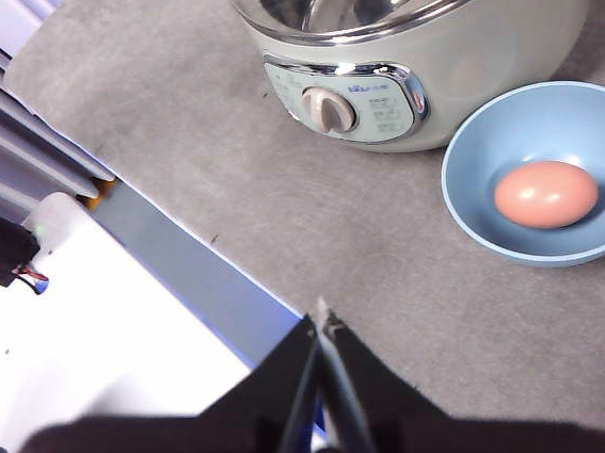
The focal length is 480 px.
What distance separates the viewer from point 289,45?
0.995 ft

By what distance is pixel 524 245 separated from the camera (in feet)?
1.005

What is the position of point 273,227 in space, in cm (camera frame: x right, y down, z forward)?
(-2.4, 0.1, 40.9)

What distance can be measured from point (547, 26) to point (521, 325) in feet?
0.609

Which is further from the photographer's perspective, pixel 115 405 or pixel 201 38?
pixel 201 38

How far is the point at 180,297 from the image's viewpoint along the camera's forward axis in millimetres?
426

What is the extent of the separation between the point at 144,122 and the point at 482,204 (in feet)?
1.256

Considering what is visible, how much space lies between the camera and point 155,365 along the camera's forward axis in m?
0.399

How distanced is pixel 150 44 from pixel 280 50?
0.357 metres

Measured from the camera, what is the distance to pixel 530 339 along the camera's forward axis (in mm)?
291

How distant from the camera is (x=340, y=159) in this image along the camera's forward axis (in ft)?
1.349

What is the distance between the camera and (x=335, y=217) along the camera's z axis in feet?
1.272

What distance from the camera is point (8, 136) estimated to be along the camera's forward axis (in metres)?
1.479

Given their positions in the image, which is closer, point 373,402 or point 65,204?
point 373,402

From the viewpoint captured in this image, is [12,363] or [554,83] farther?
[12,363]

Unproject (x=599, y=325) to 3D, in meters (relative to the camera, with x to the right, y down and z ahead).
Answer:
(0.175, 0.059, 0.279)

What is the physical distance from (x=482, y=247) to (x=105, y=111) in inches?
18.17

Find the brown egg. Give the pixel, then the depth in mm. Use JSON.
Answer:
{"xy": [546, 195], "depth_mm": 289}
